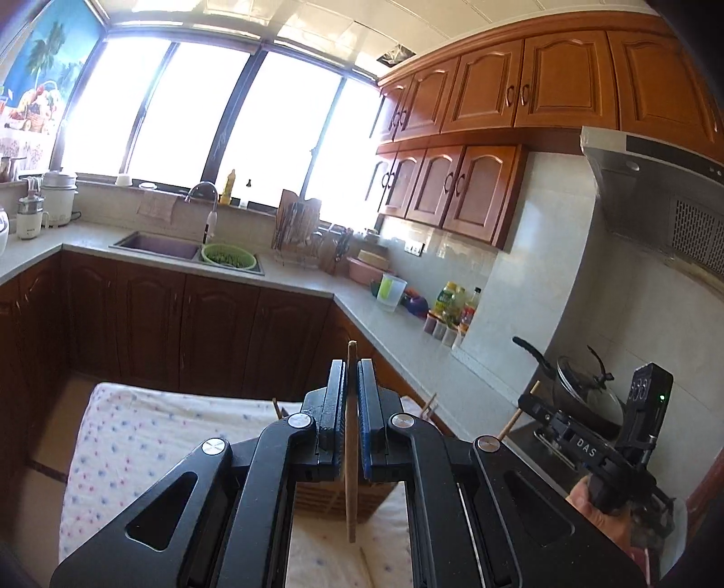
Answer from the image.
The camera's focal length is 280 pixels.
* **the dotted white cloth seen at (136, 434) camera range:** 0.338 metres
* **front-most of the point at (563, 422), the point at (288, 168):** the point at (563, 422)
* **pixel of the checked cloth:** not visible
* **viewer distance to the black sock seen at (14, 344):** not visible
